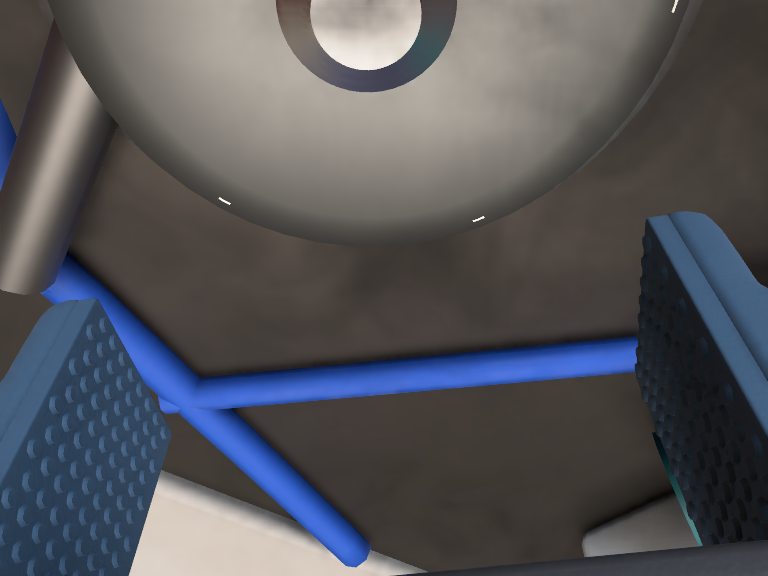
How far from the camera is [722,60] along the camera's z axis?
0.240m

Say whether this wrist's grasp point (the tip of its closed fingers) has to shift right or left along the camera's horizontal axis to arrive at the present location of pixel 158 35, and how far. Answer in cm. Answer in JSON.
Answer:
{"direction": "left", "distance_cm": 6.2}

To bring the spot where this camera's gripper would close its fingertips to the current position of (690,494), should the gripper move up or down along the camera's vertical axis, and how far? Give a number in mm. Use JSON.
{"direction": "down", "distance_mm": 23}

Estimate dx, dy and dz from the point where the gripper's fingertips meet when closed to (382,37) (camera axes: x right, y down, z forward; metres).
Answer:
(0.001, -0.069, 0.036)

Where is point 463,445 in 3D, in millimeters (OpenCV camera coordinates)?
(42, 83, 366)

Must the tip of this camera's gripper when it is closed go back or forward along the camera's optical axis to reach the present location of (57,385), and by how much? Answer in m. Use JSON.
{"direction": "back", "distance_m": 0.022}

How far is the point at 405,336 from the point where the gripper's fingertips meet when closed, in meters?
0.188

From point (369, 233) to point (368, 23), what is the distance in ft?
0.286

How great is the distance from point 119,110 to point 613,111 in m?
0.151

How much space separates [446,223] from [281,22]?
0.092 m

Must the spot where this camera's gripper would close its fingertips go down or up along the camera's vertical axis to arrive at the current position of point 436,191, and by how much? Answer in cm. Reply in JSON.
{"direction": "up", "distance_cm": 4.1}

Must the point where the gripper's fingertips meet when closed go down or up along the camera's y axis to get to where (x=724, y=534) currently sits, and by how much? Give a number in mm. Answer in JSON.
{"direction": "down", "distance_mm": 25}

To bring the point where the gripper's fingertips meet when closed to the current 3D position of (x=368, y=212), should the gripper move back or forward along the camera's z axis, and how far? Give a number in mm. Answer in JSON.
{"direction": "forward", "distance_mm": 101}

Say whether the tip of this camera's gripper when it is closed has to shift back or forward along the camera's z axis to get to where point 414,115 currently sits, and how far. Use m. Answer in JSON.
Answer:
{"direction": "forward", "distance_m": 0.080}

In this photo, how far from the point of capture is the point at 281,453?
0.370 m

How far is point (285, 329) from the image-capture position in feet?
1.036

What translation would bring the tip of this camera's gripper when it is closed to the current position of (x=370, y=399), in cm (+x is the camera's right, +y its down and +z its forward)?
(-0.6, 4.6, 21.3)

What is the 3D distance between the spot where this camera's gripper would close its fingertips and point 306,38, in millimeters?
82

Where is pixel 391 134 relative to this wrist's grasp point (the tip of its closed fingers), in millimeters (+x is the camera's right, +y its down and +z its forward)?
(3, -57, 84)

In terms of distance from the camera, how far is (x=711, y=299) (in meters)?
0.096
